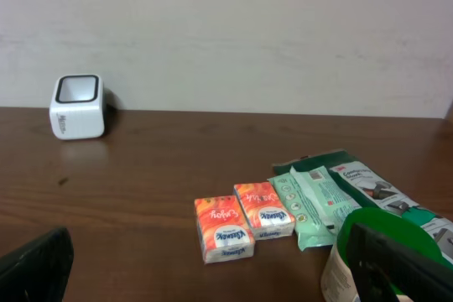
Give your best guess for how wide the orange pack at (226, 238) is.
approximately 0.053 m

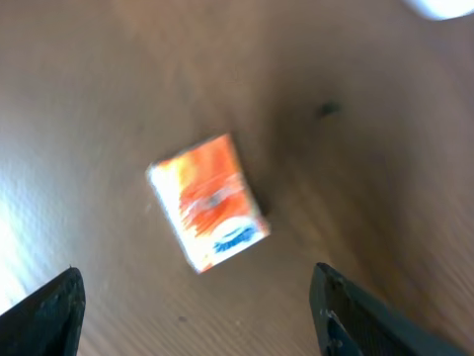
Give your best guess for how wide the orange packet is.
approximately 0.054 m

